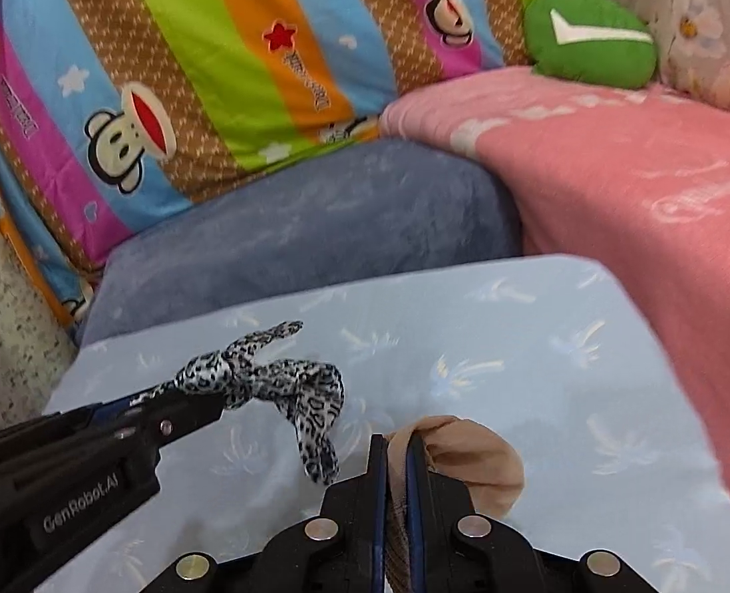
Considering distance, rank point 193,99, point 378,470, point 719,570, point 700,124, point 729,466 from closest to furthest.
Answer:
point 378,470
point 719,570
point 729,466
point 700,124
point 193,99

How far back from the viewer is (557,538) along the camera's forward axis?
171 millimetres

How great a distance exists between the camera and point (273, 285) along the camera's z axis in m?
0.556

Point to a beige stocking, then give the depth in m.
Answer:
(475, 454), 0.113 m

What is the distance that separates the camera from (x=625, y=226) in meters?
0.353

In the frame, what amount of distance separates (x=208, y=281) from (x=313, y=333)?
10.08 inches

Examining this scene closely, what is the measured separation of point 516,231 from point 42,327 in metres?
0.950

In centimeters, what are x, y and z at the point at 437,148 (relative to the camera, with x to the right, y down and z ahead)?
(13.2, -28.4, 74.3)

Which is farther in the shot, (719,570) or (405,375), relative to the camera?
(405,375)

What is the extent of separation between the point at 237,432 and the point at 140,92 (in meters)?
0.726

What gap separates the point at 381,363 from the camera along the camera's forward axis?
1.023ft

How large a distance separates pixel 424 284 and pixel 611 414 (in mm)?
208

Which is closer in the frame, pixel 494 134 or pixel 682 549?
pixel 682 549

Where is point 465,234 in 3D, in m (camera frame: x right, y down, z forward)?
(0.154, -0.099, 0.626)

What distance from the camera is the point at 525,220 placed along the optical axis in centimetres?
58.2

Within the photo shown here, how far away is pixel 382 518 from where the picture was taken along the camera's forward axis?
0.078 m

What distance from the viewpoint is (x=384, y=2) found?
734mm

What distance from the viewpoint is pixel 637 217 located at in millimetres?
337
